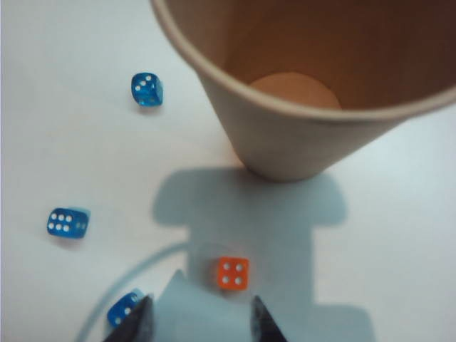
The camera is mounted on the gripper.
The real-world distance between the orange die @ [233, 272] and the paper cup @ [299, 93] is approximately 3in.
